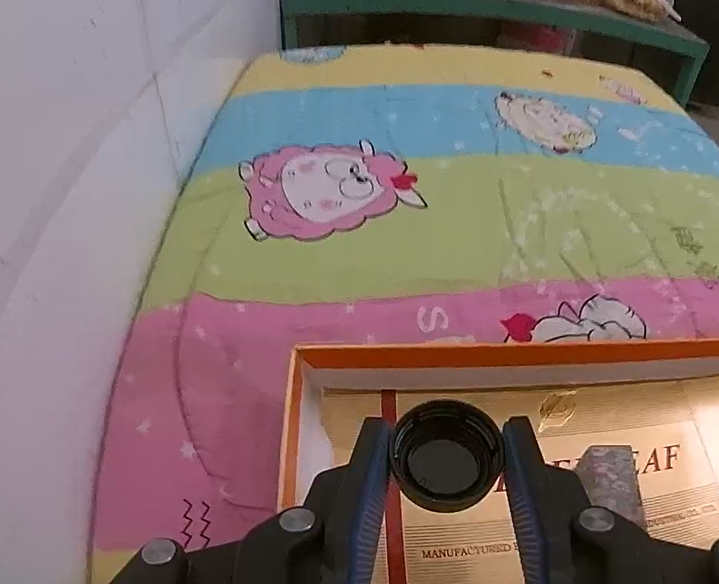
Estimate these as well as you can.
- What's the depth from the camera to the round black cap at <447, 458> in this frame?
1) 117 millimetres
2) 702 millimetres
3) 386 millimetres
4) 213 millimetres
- 1)
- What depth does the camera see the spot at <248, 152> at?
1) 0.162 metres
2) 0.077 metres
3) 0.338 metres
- 3)
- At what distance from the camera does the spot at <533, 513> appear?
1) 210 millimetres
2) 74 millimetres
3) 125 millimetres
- 2)
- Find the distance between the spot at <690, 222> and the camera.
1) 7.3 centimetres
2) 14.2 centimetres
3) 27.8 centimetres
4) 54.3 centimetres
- 3)
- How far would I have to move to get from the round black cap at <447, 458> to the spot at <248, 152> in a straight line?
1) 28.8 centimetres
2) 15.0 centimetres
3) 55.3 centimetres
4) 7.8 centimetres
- 1)
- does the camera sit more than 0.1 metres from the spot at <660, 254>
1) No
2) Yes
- 2)
